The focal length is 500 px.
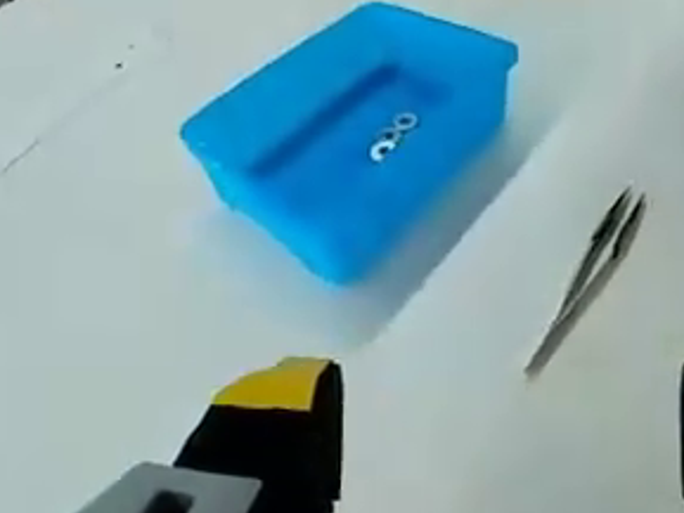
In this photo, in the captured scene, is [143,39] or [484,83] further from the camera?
[143,39]

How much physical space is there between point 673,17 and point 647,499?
40.2 centimetres

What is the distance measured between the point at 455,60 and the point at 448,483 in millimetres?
242

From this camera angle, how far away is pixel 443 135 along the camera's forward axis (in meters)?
0.25

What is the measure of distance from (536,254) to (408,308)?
69 millimetres

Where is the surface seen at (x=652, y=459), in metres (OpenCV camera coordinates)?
(0.115, 0.091, 0.165)

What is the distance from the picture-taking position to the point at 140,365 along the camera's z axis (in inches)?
9.68

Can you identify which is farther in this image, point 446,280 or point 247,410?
point 446,280

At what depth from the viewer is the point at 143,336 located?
0.838 feet

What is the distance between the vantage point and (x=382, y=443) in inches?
7.93

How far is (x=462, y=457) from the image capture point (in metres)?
0.19

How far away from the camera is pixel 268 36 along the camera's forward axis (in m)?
0.41

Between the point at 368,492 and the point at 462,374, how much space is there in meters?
0.07

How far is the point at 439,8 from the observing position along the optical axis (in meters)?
0.40

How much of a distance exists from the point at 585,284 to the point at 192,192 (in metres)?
0.24

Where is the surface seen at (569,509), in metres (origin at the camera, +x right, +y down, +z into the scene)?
(0.077, 0.104, 0.165)

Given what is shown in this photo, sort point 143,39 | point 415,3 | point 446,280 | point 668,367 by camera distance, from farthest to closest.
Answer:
point 143,39 > point 415,3 > point 446,280 > point 668,367

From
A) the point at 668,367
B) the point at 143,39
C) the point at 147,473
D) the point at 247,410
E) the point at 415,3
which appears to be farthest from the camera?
the point at 143,39

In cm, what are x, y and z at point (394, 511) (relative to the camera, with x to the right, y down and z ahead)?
(1.2, 10.3, 18.4)

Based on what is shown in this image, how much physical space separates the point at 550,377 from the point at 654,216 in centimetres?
11.1

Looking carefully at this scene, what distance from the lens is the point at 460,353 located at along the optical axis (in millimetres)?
216

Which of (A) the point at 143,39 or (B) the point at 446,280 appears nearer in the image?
(B) the point at 446,280

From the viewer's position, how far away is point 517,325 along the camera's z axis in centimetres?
21.7
